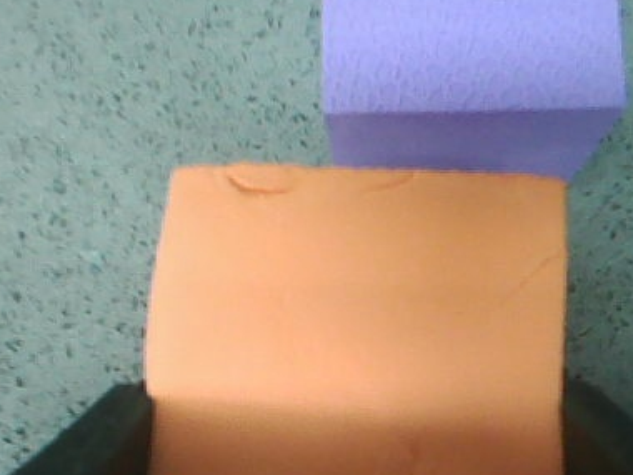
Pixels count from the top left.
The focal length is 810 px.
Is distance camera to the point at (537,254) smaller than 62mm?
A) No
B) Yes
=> A
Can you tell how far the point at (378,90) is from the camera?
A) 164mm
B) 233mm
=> A
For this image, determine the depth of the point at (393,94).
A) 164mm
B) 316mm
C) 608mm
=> A
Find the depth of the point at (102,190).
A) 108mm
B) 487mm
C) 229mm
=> C
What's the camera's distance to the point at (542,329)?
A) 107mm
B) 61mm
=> A
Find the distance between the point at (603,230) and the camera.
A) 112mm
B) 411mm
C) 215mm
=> C
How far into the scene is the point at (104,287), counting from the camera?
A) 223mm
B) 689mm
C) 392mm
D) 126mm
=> A
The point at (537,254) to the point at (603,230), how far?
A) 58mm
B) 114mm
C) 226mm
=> B
